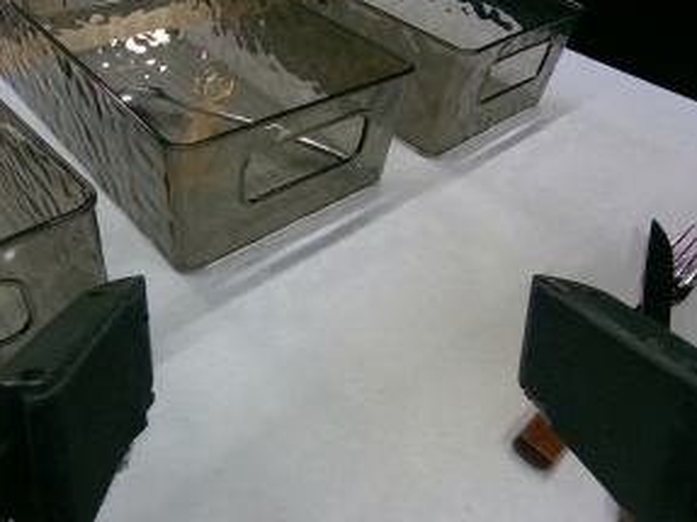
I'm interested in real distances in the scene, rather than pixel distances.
Going straight from pixel x=309, y=71 to pixel x=312, y=244 covers 13.1 centimetres.
Going straight from pixel x=161, y=477 to pixel x=460, y=290 covers 17.4 centimetres.
Going straight from pixel x=406, y=481 to pixel x=312, y=105 covers 16.8 centimetres.
The image puts pixel x=312, y=105 at a depth of 24.5 centimetres.
The camera sees pixel x=309, y=71 at a depth of 35.1 centimetres.
The depth of pixel x=389, y=270 is 28.7 centimetres.
Along the optical axis, pixel x=460, y=290 is offset behind pixel x=406, y=481 by 8.0 centimetres.
Between pixel x=161, y=477 and pixel x=312, y=244, the object deeper in the scene is pixel x=312, y=244.
